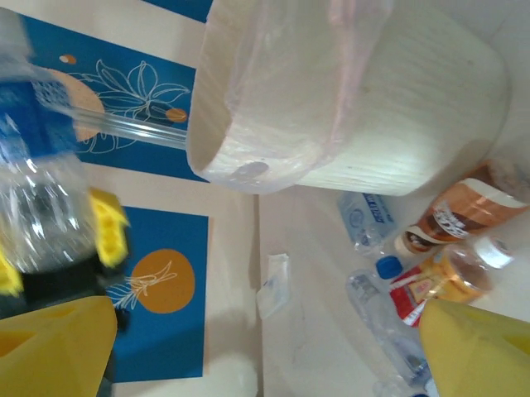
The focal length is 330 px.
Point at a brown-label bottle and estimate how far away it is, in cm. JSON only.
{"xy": [490, 194], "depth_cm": 29.5}
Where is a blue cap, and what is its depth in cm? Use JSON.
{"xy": [389, 266], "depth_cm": 42.4}
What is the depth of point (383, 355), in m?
0.46
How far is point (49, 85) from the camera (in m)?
0.21
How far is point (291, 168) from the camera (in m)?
0.29
